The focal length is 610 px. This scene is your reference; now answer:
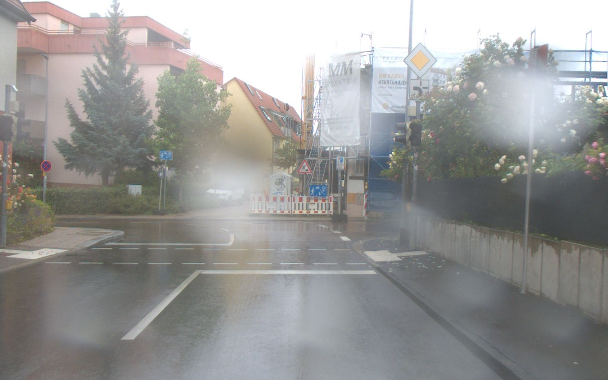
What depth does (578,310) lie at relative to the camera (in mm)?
6994

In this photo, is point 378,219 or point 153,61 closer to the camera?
point 378,219

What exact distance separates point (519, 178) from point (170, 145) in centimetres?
2802

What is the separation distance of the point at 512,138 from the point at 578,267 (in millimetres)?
4594

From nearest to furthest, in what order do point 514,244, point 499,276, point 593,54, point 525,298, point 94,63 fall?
point 525,298
point 514,244
point 499,276
point 593,54
point 94,63

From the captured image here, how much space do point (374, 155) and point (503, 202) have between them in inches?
772

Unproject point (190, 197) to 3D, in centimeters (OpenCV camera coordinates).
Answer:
(-733, 48, 3910)

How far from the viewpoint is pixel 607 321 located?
641 cm

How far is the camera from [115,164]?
34.3 m

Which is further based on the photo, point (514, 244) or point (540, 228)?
point (514, 244)

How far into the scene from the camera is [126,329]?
261 inches

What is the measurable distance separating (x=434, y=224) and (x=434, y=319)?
6.76 meters

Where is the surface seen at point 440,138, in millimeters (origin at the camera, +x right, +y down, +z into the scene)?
(3251, -1173, 14411)

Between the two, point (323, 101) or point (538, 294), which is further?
point (323, 101)

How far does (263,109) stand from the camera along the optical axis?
59126 mm

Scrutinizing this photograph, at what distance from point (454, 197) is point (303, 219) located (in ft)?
58.1

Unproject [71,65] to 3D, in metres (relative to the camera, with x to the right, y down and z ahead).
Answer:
(-15.62, -7.93, 40.82)

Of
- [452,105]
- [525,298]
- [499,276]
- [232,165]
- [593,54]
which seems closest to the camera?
[525,298]

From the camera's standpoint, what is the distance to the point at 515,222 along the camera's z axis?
925 cm

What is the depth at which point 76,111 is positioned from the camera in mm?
40779

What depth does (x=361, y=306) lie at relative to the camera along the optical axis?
26.9ft

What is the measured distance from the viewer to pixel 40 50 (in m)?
40.1

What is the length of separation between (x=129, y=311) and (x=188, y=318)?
2.80ft
